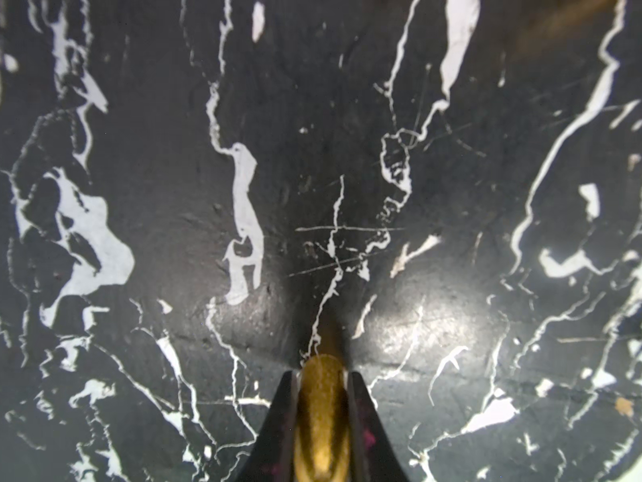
Find the depth of the spot at pixel (287, 293). [m] Just the number.

0.096

If I'm looking through this camera, how far away is the spot at pixel (126, 414) in m? Just the number.

0.117

Range to the gold cap at (322, 409) in m? Just the number.

0.080

